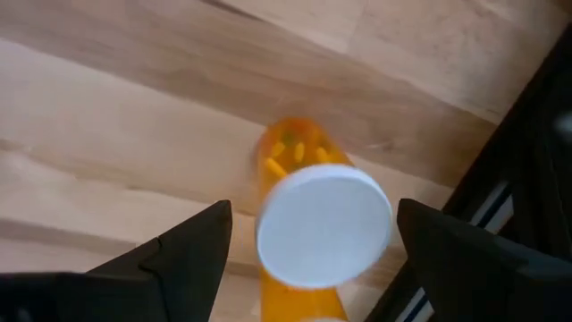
Query: How far does the translucent orange bottle lie from the point of view of this shot?
Result: 9.4 cm
